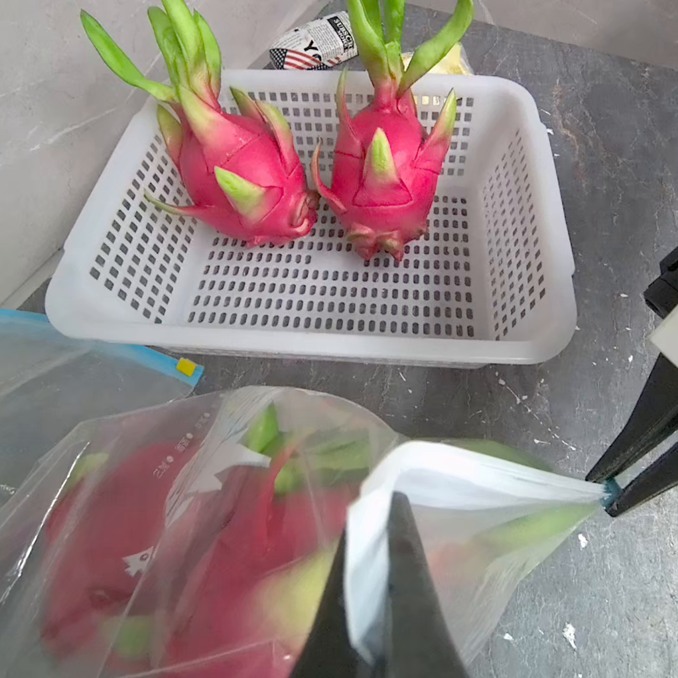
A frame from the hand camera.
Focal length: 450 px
Operator: How far must you still advance to be level with the white basket at pixel (294, 343)? Tell me briefly.
Robot: About 16.5 centimetres along the axis.
Operator: Identify whether the white basket at pixel (294, 343) is left or right of the gripper in the image. Tell me briefly.
Robot: For the white basket at pixel (294, 343), it's left.
